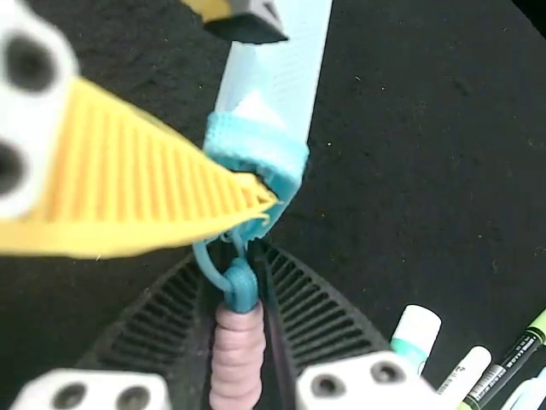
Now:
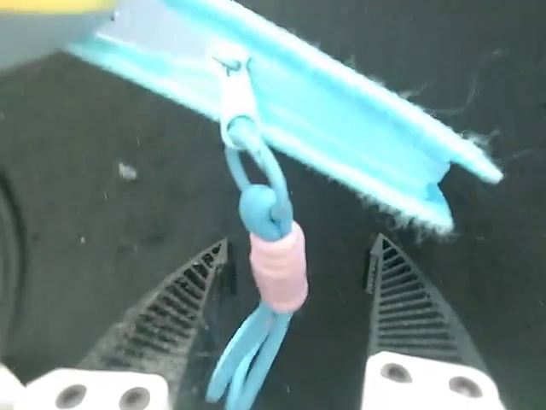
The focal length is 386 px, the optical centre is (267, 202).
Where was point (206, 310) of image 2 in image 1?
on the gripper
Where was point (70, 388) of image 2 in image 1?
on the gripper
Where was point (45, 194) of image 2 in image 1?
out of view
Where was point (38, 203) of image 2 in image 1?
out of view
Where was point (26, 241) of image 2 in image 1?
out of view
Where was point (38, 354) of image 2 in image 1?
out of view
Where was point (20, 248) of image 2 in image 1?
out of view
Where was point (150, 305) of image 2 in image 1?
on the gripper
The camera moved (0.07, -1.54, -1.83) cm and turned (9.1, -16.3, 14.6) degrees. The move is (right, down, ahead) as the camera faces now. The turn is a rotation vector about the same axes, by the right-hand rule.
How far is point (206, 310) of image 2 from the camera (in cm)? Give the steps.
Same point in image 1: it moves with the camera, so can't triangulate
Depth by eye ~ 10.2 cm
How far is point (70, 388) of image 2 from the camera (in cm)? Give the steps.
Same point in image 1: it moves with the camera, so can't triangulate
Depth by eye ~ 7.3 cm
